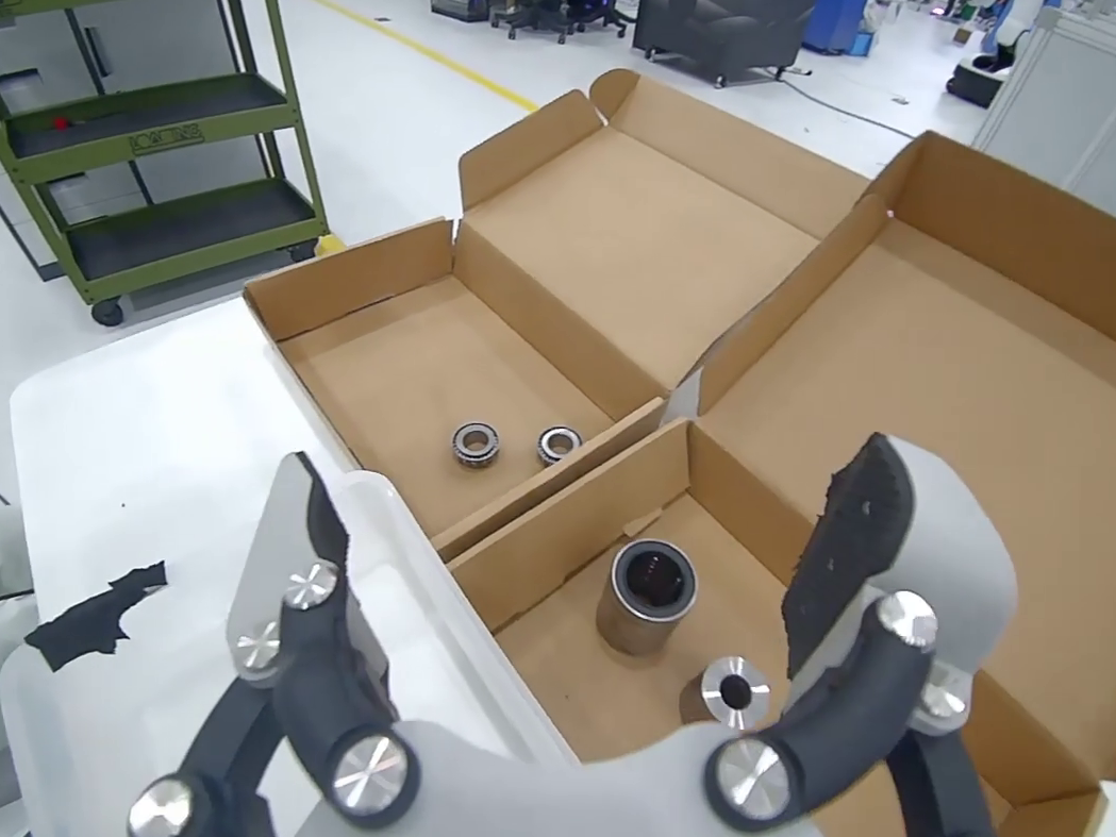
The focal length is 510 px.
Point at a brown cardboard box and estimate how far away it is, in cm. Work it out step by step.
Location: (623, 224)
Opposite edges: (335, 429), (789, 144)
Apparent size = sqrt((789 - 335)**2 + (429 - 144)**2) = 536 px
True size ~ 46.8 cm
Distance from the camera = focal length * true size / apparent size = 510 * 46.8 / 536 = 44.5 cm
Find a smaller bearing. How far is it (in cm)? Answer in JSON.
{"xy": [477, 438], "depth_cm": 41.9}
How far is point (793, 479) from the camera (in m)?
0.334
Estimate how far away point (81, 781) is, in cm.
25.6
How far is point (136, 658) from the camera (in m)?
0.302
